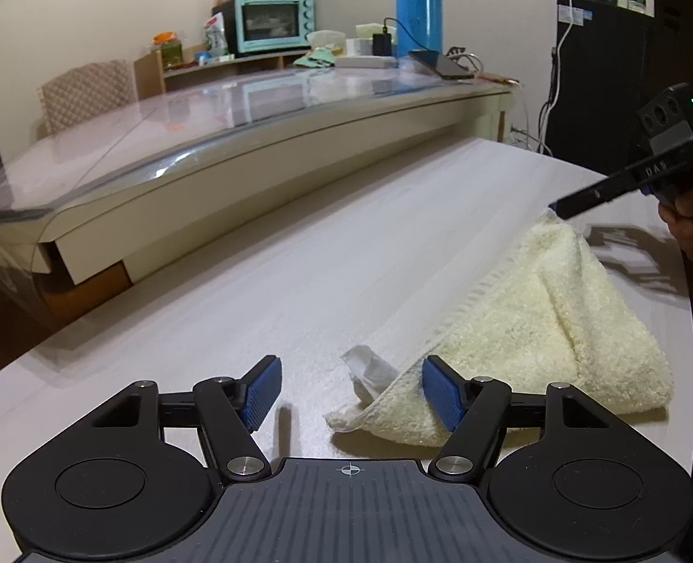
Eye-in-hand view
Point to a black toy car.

This image doesn't seem to have a black toy car in it.

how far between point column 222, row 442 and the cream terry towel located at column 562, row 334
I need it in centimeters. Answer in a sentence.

As the crow flies, point column 222, row 442 to the cream terry towel located at column 562, row 334 is 16.9 centimeters.

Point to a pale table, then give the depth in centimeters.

column 254, row 272, 26.1 centimeters

